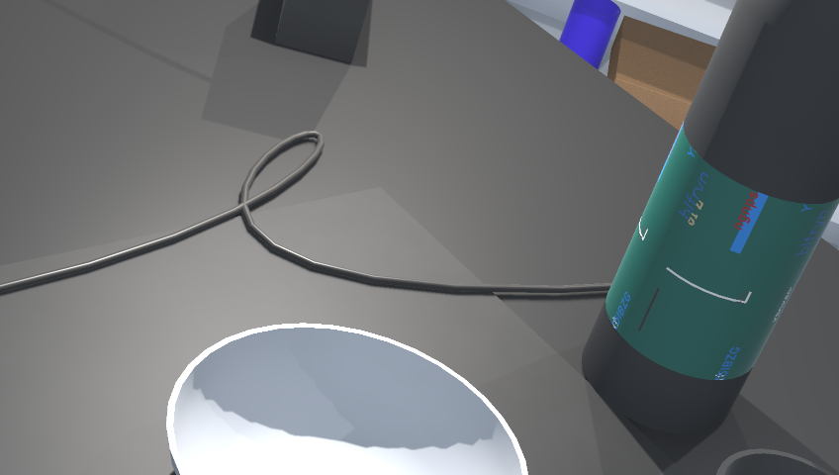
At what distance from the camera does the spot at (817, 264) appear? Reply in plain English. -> Close to 1.016 metres.
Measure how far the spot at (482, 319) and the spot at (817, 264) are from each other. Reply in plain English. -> Estimated: 0.286 metres.
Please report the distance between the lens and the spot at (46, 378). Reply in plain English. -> Maybe 0.714 metres.
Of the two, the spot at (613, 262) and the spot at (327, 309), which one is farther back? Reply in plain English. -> Probably the spot at (613, 262).
